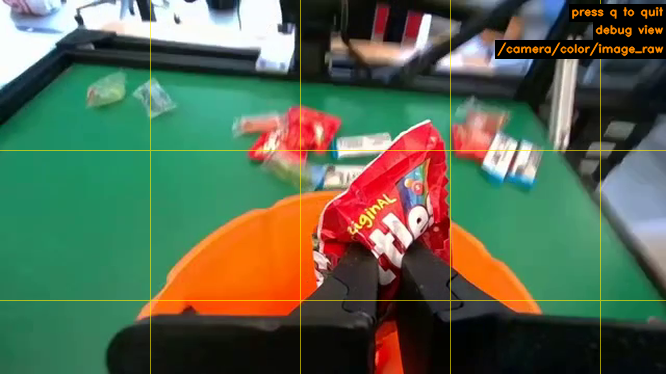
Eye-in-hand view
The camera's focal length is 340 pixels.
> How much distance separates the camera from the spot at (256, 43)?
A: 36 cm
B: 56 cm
B
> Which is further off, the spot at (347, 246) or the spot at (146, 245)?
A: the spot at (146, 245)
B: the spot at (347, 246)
A
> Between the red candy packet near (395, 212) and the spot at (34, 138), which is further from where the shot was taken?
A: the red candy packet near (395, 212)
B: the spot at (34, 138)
B
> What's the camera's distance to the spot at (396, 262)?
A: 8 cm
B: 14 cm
A
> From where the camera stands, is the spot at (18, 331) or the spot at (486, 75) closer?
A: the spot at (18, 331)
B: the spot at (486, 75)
A
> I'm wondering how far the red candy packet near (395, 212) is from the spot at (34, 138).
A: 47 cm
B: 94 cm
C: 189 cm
A
